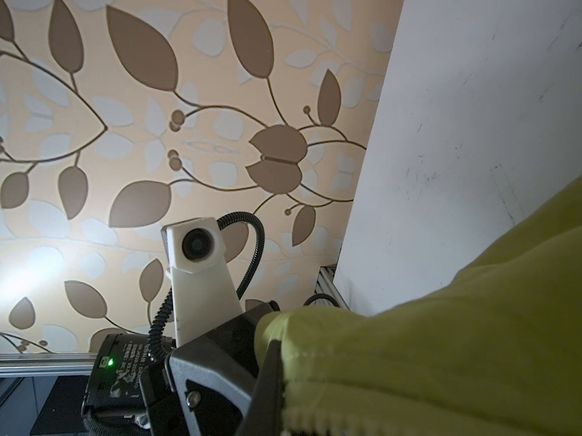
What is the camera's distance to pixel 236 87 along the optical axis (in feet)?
1.659

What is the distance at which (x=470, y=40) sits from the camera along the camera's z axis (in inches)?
12.62

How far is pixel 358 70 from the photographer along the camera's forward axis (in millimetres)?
551

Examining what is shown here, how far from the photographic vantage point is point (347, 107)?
572mm

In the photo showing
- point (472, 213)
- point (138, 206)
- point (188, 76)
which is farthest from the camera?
point (138, 206)

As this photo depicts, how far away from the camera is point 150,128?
1.618ft

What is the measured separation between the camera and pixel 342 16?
51.0 centimetres

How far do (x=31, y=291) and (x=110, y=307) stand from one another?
159mm

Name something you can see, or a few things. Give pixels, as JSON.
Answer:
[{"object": "jacket", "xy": [457, 359]}]

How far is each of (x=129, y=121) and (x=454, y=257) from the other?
0.602 metres

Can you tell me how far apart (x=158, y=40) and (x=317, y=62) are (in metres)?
0.320

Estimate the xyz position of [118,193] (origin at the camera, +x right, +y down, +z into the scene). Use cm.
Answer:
(-37.4, -4.9, 51.8)

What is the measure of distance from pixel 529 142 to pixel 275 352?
1.028 feet

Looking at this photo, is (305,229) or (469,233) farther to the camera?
(305,229)

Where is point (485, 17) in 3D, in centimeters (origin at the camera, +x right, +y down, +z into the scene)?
(24.1, -23.4, 30.4)

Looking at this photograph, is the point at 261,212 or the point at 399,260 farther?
the point at 261,212

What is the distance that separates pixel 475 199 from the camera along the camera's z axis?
294 mm

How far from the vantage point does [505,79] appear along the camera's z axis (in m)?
0.274
